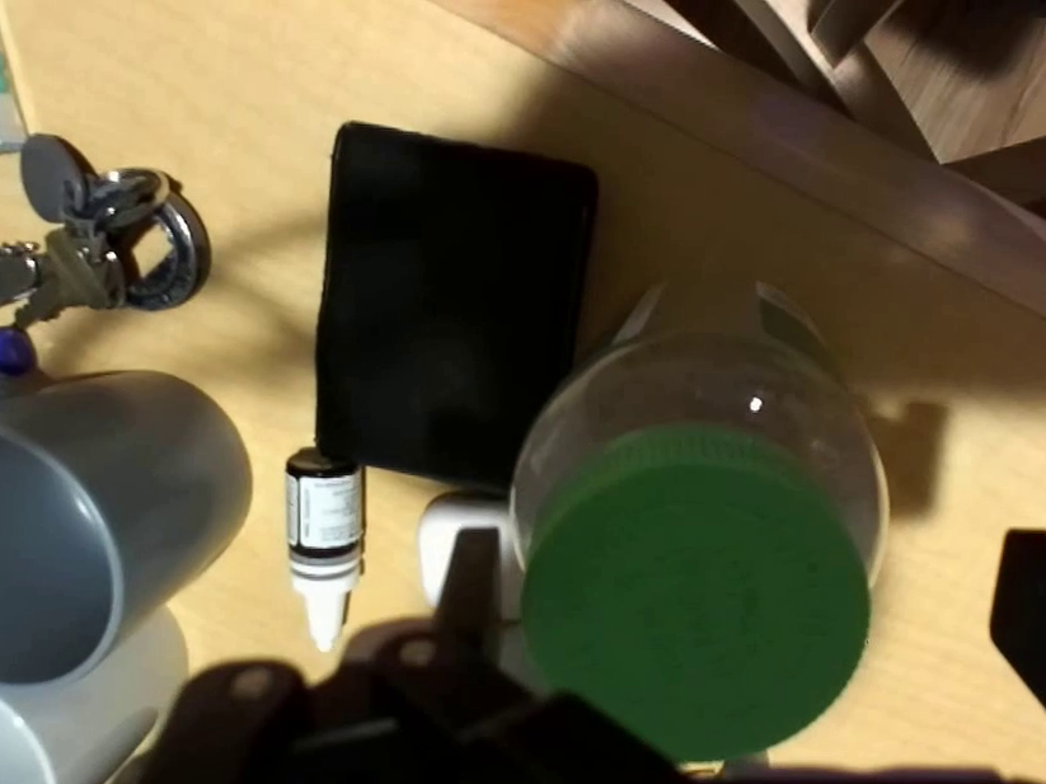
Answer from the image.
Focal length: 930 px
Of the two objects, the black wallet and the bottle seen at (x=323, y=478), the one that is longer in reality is the black wallet.
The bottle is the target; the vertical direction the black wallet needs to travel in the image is down.
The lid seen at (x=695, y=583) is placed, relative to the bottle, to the right in this shot.
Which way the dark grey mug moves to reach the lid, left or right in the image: right.
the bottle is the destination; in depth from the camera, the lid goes farther
